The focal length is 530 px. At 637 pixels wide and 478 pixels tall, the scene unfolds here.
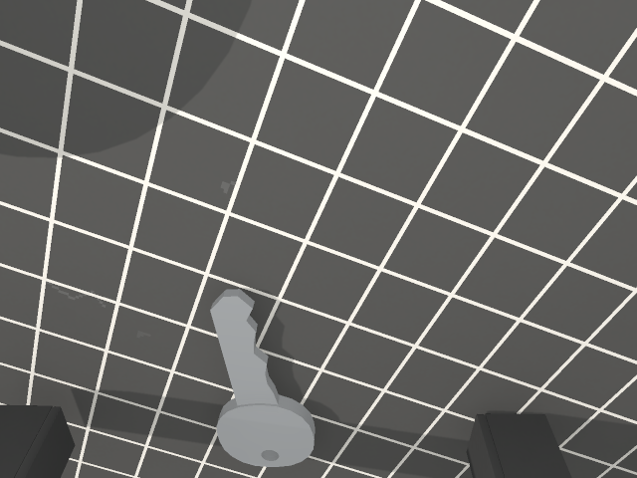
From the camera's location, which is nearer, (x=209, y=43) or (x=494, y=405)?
(x=209, y=43)

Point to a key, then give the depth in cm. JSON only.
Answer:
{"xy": [257, 400], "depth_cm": 11.0}

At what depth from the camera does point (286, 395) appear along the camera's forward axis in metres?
0.112

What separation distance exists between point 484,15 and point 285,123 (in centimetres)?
3.1

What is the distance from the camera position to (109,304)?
101 mm

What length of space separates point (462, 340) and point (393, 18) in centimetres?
5.9

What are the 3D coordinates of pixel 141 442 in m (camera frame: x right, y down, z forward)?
(-0.041, 0.047, 0.125)

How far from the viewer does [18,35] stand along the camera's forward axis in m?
0.075

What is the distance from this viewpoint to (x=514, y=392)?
10.7 centimetres

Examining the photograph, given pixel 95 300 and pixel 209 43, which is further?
pixel 95 300

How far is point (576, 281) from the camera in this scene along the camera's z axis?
0.091 meters

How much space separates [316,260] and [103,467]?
84mm

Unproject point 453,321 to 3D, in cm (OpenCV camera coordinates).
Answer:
(2.5, 1.5, 9.8)

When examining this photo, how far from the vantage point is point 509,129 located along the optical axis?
3.04 inches

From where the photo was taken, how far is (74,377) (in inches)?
4.47

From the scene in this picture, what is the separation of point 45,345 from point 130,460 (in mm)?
39

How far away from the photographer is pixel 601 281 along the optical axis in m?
0.091
